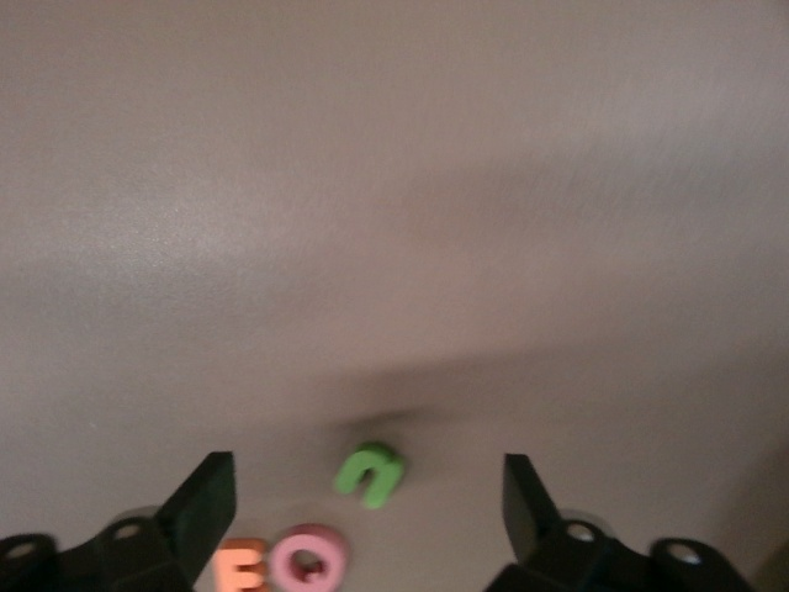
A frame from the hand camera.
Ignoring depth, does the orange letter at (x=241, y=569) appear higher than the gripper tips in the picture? No.
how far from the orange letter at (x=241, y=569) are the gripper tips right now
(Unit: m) About 0.105 metres straight-line.
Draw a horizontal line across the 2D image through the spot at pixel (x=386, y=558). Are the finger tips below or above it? The finger tips appear above the spot at pixel (x=386, y=558) in the 2D image.
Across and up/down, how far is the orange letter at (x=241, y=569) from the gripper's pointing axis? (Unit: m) It's 0.063 metres left and 0.067 metres down in the gripper's frame.
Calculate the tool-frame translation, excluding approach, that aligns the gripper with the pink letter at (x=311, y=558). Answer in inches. In the gripper's frame, pointing the fingers straight at the pink letter at (x=311, y=558) calls for a shift of 1.2 inches left and 2.5 inches down.
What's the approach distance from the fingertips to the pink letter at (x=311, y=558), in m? Estimated 0.054 metres.
